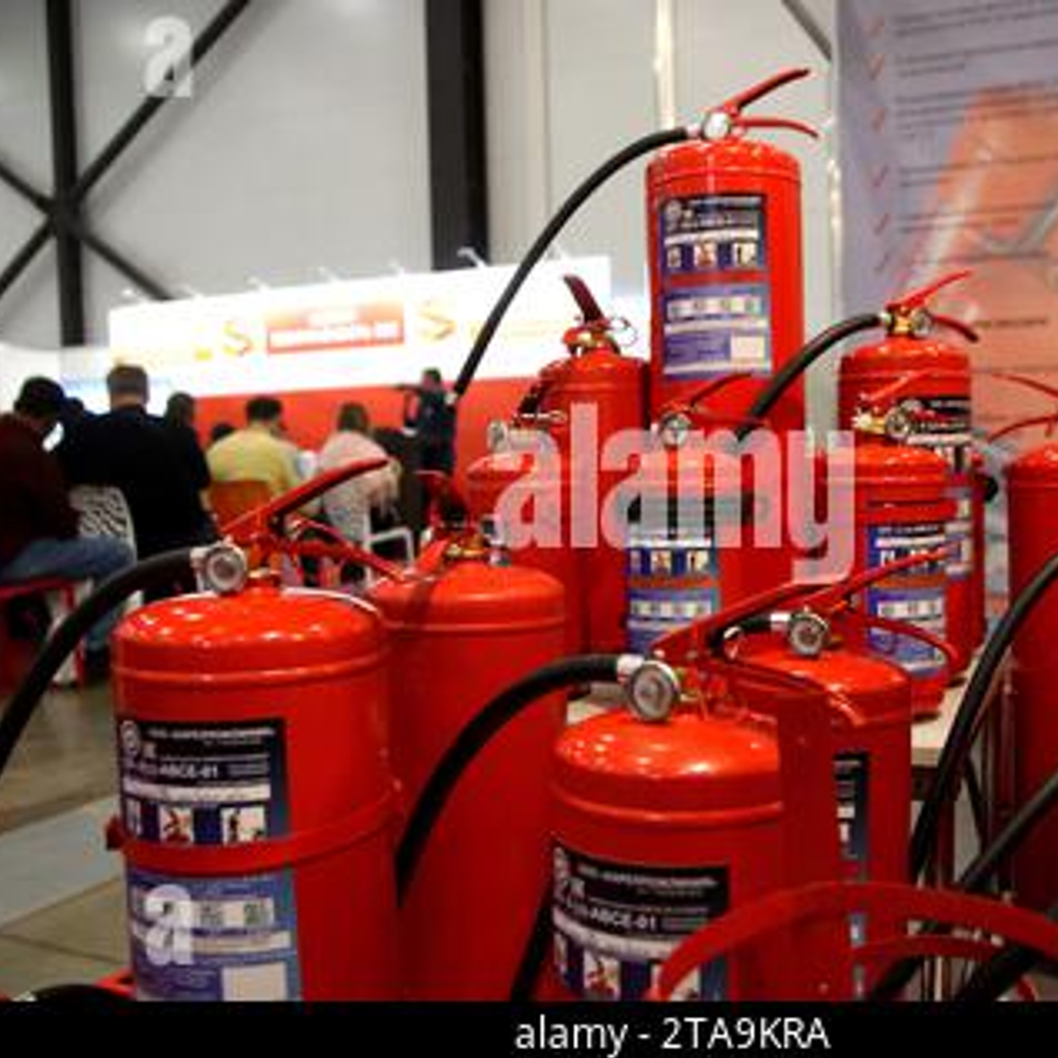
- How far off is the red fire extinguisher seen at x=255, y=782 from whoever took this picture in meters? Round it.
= 1.01
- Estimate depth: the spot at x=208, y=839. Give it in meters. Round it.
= 1.00
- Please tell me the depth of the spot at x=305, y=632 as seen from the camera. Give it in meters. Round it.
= 1.02
